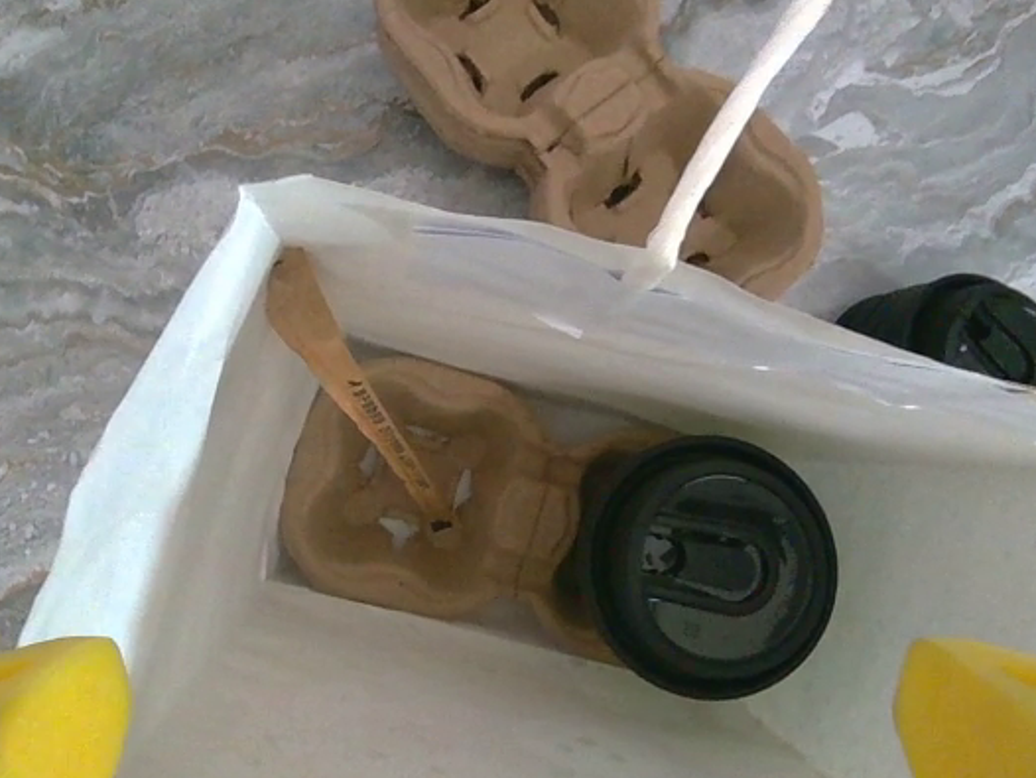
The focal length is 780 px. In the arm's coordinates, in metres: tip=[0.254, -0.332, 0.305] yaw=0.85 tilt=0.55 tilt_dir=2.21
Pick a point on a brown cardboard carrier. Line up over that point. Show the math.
Brown cardboard carrier: pixel (402, 509)
Going straight down, the gripper lands at: (437, 517)
Gap right in the image ≈ -0.016 m
Gap up in the image ≈ 0.003 m
Image right, in the arm's axes = (cos(yaw), sin(yaw)) = (cos(0.85), sin(0.85)) = (0.660, 0.751)
Image up, in the arm's axes = (-sin(yaw), cos(yaw)) = (-0.751, 0.660)
Move = gap right × image right + gap up × image up = -0.016 × (0.660, 0.751) + 0.003 × (-0.751, 0.660) = (-0.013, -0.010) m
Goal = tip + move = (0.254, -0.332) + (-0.013, -0.010) = (0.241, -0.342) m
Length of the move = √((-0.013)² + (-0.010)²) = 0.016 m
Lined up to begin with (within 0.02 m)? 0.016 < 0.02, so yes
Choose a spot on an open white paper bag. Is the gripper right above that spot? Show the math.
Open white paper bag: pixel (156, 509)
Going straight down, the gripper lands at: (437, 517)
Gap right in the image ≈ -0.054 m
Gap up in the image ≈ 0.019 m
Image right, in the arm's axes = (cos(yaw), sin(yaw)) = (cos(0.85), sin(0.85)) = (0.660, 0.751)
Image up, in the arm's axes = (-sin(yaw), cos(yaw)) = (-0.751, 0.660)
Move = gap right × image right + gap up × image up = -0.054 × (0.660, 0.751) + 0.019 × (-0.751, 0.660) = (-0.050, -0.028) m
Goal = tip + move = (0.254, -0.332) + (-0.050, -0.028) = (0.204, -0.360) m
Length of the move = √((-0.050)² + (-0.028)²) = 0.057 m
Lined up (within 0.02 m)? 0.057 ≥ 0.02, so no
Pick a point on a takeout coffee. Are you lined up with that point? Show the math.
Takeout coffee: pixel (708, 564)
Going straight down, the gripper lands at: (437, 517)
Gap right in the image ≈ 0.085 m
Gap up in the image ≈ -0.007 m
Image right, in the arm's axes = (cos(yaw), sin(yaw)) = (cos(0.85), sin(0.85)) = (0.660, 0.751)
Image up, in the arm's axes = (-sin(yaw), cos(yaw)) = (-0.751, 0.660)
Move = gap right × image right + gap up × image up = 0.085 × (0.660, 0.751) + (-0.007) × (-0.751, 0.660) = (0.061, 0.059) m
Goal = tip + move = (0.254, -0.332) + (0.061, 0.059) = (0.315, -0.273) m
Length of the move = √(0.061² + 0.059²) = 0.085 m
Lined up (within 0.02 m)? 0.085 ≥ 0.02, so no
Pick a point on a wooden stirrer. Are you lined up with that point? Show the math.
Wooden stirrer: pixel (349, 390)
Going straight down, the gripper lands at: (437, 517)
Gap right in the image ≈ -0.030 m
Gap up in the image ≈ 0.046 m
Image right, in the arm's axes = (cos(yaw), sin(yaw)) = (cos(0.85), sin(0.85)) = (0.660, 0.751)
Image up, in the arm's axes = (-sin(yaw), cos(yaw)) = (-0.751, 0.660)
Move = gap right × image right + gap up × image up = -0.030 × (0.660, 0.751) + 0.046 × (-0.751, 0.660) = (-0.054, 0.008) m
Goal = tip + move = (0.254, -0.332) + (-0.054, 0.008) = (0.200, -0.324) m
Length of the move = √((-0.054)² + 0.008²) = 0.055 m
Lined up (within 0.02 m)? 0.055 ≥ 0.02, so no
